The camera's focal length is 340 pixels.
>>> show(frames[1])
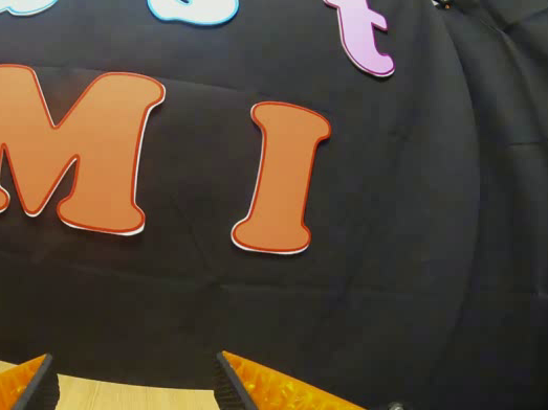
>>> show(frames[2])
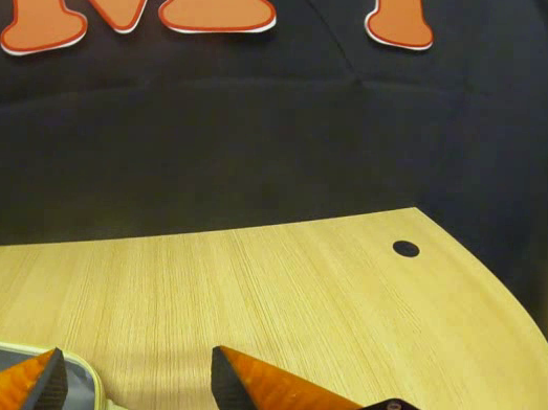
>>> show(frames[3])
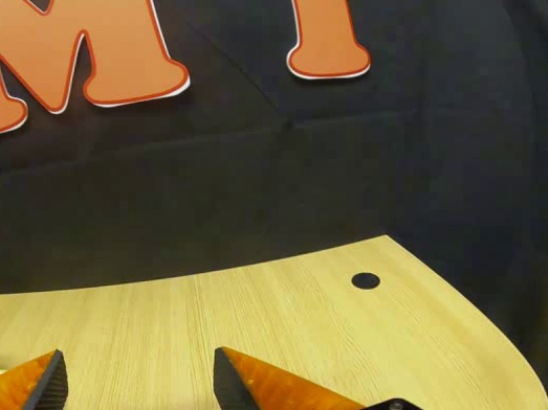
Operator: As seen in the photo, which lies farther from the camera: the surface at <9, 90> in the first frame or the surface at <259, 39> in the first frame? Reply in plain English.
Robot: I'd go with the surface at <259, 39> in the first frame.
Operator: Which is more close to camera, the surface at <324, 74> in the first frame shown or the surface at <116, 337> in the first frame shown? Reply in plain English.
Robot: The surface at <116, 337> in the first frame shown, I think.
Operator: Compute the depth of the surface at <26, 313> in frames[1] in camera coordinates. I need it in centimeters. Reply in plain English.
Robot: Looks like 46.1 cm.
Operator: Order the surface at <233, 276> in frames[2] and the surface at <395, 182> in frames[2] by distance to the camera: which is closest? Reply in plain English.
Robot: The surface at <233, 276> in frames[2] is in front.
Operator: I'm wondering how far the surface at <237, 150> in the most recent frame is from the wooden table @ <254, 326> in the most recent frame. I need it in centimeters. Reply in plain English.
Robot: Straight line: 31.3 cm.
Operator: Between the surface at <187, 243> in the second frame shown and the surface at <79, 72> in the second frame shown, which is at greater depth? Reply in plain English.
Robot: My answer is the surface at <187, 243> in the second frame shown.
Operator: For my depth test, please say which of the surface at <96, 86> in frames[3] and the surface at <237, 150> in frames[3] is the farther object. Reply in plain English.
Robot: The surface at <237, 150> in frames[3] sits farther back.
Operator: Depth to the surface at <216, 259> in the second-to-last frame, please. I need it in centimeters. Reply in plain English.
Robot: Maybe 54.0 cm.
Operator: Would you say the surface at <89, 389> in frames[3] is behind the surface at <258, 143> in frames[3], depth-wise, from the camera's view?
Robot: No.
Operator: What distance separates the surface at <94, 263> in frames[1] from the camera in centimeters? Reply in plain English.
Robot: Approximately 49.9 cm.
